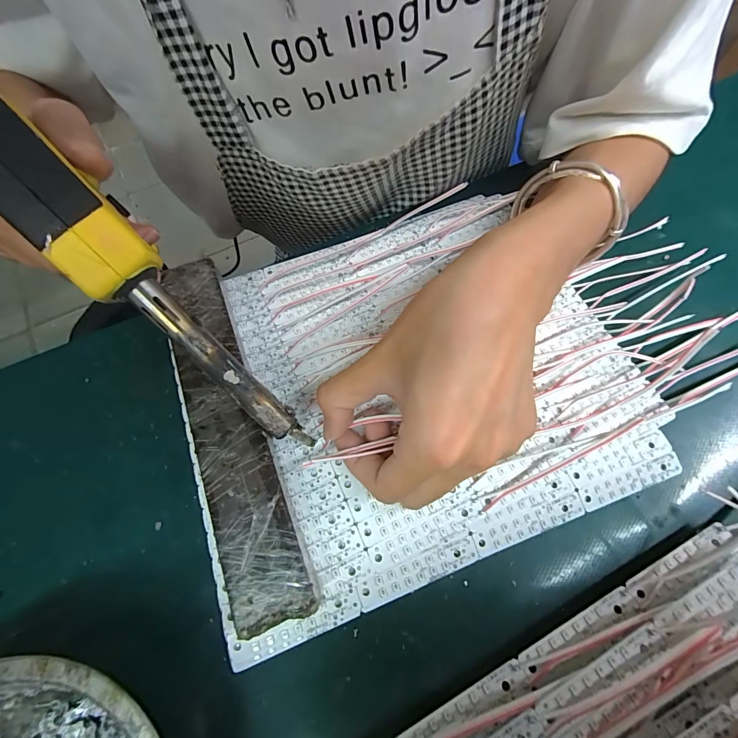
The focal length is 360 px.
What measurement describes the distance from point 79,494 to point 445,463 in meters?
0.19

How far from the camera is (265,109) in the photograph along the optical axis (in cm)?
19.2

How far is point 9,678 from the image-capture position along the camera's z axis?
0.13 m

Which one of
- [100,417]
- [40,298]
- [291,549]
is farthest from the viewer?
[40,298]

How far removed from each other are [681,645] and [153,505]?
0.24m

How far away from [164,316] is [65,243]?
0.123ft

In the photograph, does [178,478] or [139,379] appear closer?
[178,478]

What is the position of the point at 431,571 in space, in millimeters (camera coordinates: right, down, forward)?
(30, 97, 172)

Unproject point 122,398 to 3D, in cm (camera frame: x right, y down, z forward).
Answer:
(-14.4, 1.7, 21.0)

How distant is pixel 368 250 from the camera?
0.792 feet

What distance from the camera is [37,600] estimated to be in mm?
170

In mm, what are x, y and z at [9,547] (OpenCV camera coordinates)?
(-178, 88, 179)

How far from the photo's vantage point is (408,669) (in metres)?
0.16

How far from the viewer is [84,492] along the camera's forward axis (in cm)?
18.9

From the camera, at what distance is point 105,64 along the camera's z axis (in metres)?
0.20

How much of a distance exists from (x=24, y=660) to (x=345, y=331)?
189 millimetres

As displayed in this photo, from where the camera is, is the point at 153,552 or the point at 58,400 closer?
the point at 153,552

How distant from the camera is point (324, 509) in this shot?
17.8cm

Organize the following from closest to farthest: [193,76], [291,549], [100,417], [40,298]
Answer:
[291,549]
[193,76]
[100,417]
[40,298]

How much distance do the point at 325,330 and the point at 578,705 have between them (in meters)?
0.20

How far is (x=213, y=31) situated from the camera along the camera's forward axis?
163 mm

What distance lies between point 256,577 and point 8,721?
0.379 ft
